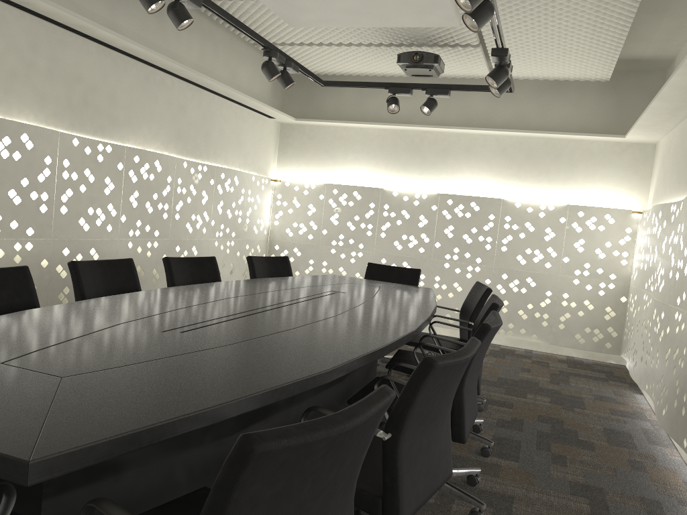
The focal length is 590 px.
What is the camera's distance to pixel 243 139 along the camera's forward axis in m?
5.77

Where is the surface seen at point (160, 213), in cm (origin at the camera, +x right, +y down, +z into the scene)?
(-141, -34, 460)

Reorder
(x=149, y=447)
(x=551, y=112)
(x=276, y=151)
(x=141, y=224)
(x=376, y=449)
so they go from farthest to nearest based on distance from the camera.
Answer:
(x=276, y=151), (x=551, y=112), (x=141, y=224), (x=376, y=449), (x=149, y=447)

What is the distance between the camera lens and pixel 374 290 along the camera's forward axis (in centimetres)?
362

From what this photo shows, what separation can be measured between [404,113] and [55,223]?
3.62 metres

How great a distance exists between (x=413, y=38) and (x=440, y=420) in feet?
11.9

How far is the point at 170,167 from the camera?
463 cm

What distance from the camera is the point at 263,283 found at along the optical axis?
133 inches

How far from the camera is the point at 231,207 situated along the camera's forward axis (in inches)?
220

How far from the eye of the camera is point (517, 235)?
220 inches

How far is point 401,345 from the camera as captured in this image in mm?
2233

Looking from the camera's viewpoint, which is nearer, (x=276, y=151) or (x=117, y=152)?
(x=117, y=152)

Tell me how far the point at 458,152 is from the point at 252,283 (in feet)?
10.8

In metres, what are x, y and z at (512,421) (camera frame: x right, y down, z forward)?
(0.98, 0.95, 3.46)

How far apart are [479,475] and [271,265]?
6.97ft

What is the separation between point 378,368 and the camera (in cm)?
437

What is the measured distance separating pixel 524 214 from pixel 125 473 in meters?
4.78

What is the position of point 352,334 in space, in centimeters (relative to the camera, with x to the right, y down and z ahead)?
(3, 28, 216)

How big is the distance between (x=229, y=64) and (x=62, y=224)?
241cm

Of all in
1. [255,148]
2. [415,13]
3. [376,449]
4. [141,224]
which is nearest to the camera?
[376,449]

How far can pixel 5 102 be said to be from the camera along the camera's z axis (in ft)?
10.7

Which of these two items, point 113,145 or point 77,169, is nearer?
point 77,169
